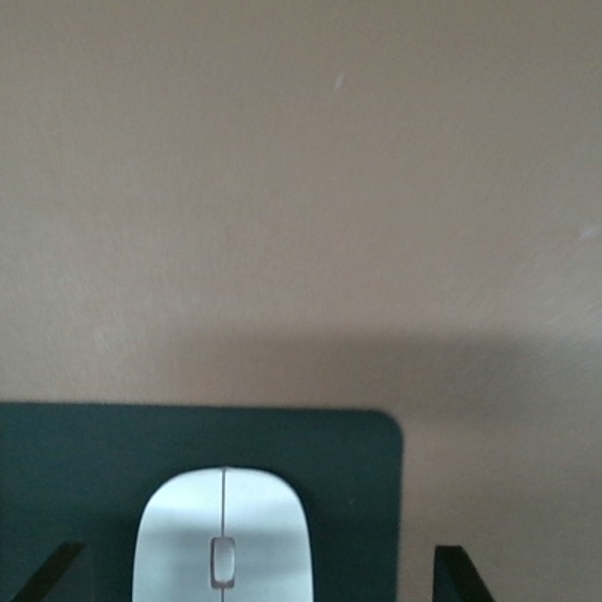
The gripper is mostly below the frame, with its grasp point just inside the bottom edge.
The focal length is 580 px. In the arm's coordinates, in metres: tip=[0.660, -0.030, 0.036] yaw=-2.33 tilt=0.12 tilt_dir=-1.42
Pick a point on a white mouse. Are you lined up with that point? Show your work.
White mouse: pixel (222, 593)
Going straight down, the gripper lands at: (261, 546)
Error right in the image ≈ -0.012 m
Error up in the image ≈ -0.015 m
Image right, in the arm's axes = (cos(yaw), sin(yaw)) = (cos(-2.33), sin(-2.33)) = (-0.688, -0.725)
Image up, in the arm's axes = (-sin(yaw), cos(yaw)) = (0.725, -0.688)
Move = error right × image right + error up × image up = -0.012 × (-0.688, -0.725) + (-0.015) × (0.725, -0.688) = (-0.003, 0.019) m
Goal = tip + move = (0.660, -0.030) + (-0.003, 0.019) = (0.657, -0.011) m
Length of the move = √((-0.003)² + 0.019²) = 0.019 m
Lined up (within 0.02 m)? 0.019 < 0.02, so yes
